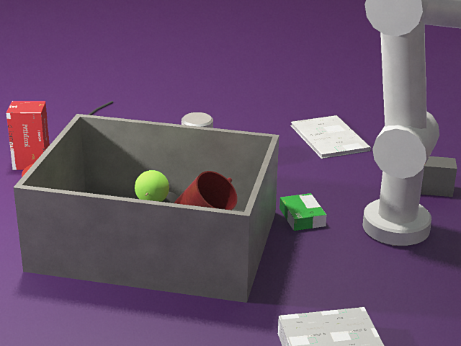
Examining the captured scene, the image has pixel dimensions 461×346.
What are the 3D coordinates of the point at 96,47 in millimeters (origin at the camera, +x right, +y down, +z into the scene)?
(-382, -355, 2537)

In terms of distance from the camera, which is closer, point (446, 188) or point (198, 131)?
point (198, 131)

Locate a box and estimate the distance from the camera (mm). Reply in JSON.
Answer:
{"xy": [302, 212], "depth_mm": 1706}

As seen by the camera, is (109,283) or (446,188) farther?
(446,188)

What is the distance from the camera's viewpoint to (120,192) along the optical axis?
179.6 cm

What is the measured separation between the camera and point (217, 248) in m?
1.46

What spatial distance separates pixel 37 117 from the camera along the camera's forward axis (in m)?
1.84

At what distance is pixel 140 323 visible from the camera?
4.742 feet

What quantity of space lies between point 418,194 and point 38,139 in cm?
78.4

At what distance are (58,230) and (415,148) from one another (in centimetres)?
63.2

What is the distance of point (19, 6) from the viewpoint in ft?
9.35

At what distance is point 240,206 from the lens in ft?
5.75

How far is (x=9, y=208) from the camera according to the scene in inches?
69.06

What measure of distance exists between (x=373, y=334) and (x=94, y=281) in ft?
1.61

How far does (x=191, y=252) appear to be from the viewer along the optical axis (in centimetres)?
147.3

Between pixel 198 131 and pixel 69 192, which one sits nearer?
pixel 69 192

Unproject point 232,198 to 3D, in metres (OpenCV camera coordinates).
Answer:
(0.003, 0.046, 1.614)

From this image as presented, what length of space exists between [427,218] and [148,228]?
0.55 meters
